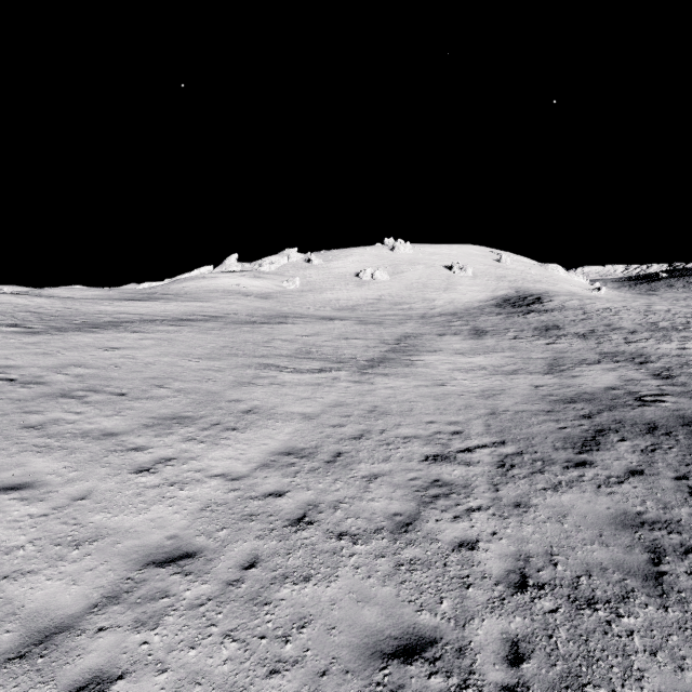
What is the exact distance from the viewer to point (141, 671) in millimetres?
4262

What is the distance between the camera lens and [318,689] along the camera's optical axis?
13.6 ft

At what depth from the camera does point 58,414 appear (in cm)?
1050

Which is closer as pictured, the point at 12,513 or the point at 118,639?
the point at 118,639

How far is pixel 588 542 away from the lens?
6625mm

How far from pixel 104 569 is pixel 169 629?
5.89ft

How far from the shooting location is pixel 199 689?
4.11 meters

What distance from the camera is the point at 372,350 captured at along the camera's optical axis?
23.8 metres

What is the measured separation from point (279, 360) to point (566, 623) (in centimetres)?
1601

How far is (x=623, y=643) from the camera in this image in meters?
4.73

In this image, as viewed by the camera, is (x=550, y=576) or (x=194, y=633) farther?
(x=550, y=576)

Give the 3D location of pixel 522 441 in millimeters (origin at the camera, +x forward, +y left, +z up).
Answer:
(10945, -5592, -3027)

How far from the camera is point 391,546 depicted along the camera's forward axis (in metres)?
6.46

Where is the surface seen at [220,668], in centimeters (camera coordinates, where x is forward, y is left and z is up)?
(433, 158, -404)

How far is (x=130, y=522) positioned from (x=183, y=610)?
249cm

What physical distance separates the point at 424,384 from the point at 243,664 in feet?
44.6

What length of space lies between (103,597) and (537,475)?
31.0 feet

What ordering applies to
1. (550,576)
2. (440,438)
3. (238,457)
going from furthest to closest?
(440,438) > (238,457) > (550,576)

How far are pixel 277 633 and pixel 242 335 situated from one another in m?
21.2

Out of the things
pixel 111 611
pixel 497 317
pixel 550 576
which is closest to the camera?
pixel 111 611

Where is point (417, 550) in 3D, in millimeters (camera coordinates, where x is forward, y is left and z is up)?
(6383, -1326, -3780)

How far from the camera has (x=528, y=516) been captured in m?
7.41

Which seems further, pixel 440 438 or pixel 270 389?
pixel 270 389
